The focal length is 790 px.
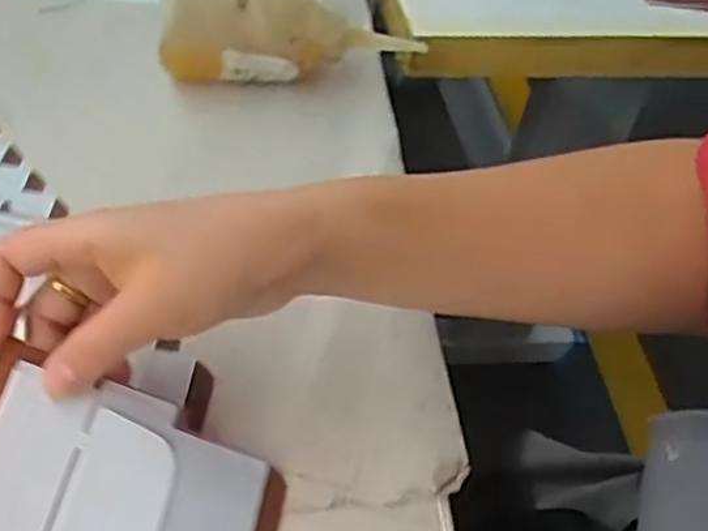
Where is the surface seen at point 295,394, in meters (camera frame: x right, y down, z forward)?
(-0.026, 0.058, 0.352)

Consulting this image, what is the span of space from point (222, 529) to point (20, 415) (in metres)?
0.087

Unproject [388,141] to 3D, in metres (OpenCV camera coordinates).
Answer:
(0.020, -0.074, 0.474)

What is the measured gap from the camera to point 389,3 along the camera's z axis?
610 mm

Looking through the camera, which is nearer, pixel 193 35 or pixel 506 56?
pixel 193 35

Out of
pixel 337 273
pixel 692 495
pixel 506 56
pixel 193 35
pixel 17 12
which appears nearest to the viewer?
pixel 692 495

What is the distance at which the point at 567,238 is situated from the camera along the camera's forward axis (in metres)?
0.332

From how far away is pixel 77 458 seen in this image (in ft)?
0.938

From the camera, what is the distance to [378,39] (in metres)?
0.508

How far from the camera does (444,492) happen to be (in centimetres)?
32.8

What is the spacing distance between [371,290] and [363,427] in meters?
0.063

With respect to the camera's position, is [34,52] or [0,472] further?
[34,52]

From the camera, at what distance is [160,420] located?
0.306 m

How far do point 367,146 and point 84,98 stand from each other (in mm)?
178

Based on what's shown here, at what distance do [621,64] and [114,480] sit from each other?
1.602ft

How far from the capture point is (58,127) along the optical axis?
1.521 ft

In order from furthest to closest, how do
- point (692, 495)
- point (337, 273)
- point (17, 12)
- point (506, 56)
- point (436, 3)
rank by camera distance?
point (436, 3)
point (506, 56)
point (17, 12)
point (337, 273)
point (692, 495)

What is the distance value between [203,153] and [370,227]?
0.201 m

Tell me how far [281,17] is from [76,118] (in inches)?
5.43

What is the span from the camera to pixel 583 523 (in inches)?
16.29

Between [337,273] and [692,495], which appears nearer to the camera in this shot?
[692,495]

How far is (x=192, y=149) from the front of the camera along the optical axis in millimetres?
477

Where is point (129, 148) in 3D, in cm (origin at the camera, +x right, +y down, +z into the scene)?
(-13.5, -7.1, 47.1)
